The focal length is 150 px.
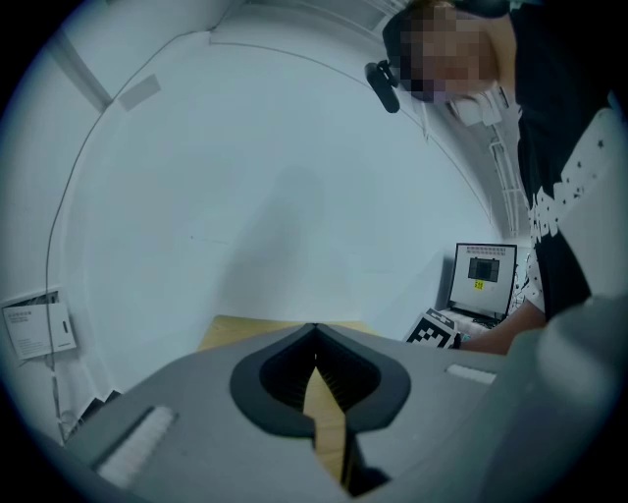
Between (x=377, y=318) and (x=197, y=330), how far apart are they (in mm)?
778

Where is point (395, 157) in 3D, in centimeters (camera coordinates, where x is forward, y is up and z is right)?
(69.0, 51.8, 46.0)

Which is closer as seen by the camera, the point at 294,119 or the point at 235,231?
the point at 235,231

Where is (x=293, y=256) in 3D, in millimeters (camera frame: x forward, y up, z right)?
(524, -25, -71)

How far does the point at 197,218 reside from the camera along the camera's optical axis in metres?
0.414

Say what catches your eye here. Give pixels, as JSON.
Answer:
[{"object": "monitor", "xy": [483, 276]}]

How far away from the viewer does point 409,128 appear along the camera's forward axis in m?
0.753

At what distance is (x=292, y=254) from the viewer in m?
0.523

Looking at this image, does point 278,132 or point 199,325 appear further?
point 278,132

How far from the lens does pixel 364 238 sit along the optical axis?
621 mm

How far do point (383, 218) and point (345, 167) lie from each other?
290 mm

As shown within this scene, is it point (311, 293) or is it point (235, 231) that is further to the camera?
point (311, 293)

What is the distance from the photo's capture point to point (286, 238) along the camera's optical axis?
1.684 feet

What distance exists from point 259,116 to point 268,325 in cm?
79.4

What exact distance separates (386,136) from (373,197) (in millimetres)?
430

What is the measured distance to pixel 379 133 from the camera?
65.0 centimetres

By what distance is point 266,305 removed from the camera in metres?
0.497

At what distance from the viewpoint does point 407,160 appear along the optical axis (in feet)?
2.386
